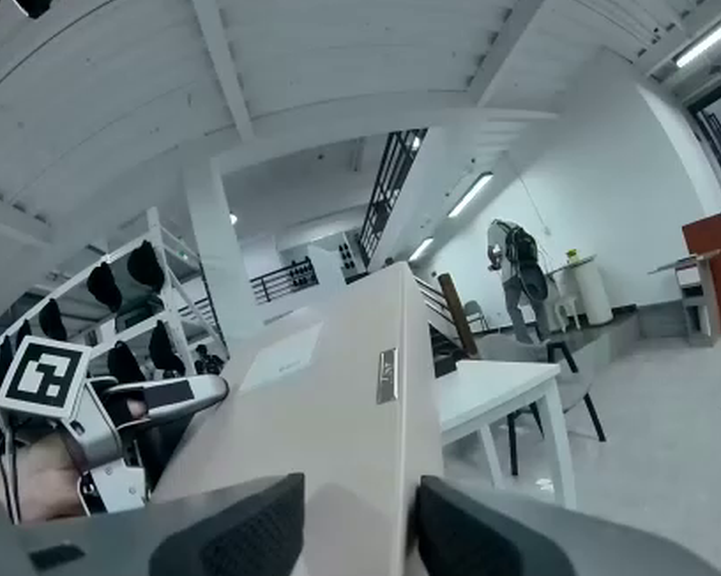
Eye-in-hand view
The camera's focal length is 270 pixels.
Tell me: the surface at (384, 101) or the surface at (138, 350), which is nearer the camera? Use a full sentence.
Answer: For the surface at (384, 101) versus the surface at (138, 350), closer to the camera is the surface at (138, 350).
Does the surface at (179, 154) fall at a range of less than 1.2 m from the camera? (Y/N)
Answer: N
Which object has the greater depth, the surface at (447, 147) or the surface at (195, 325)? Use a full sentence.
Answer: In this photo, of the surface at (447, 147) and the surface at (195, 325), the more distant one is the surface at (447, 147).
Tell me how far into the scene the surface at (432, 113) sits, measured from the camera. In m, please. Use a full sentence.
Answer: Measured from the camera, the surface at (432, 113) is 2.28 m away.
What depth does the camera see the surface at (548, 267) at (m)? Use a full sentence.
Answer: Relative to the camera, the surface at (548, 267) sits at a depth of 3.42 m.
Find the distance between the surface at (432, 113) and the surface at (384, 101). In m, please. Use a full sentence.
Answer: The distance separating the surface at (432, 113) and the surface at (384, 101) is roughly 0.44 m.
